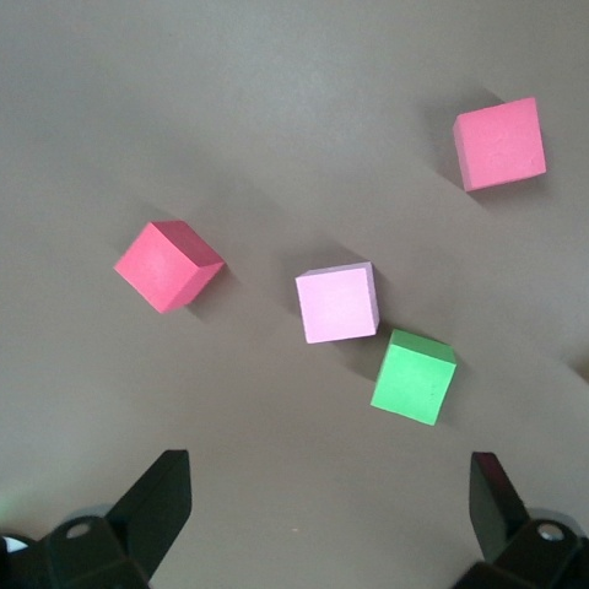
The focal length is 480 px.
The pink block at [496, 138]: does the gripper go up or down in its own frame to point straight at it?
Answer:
up
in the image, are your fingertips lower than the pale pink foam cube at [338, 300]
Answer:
yes
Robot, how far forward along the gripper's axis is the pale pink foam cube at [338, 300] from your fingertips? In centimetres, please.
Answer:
25.7 cm
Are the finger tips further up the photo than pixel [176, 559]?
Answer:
yes
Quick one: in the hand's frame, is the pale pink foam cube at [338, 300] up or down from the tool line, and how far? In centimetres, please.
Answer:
4.0 cm up
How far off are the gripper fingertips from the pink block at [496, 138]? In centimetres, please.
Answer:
31.0 cm
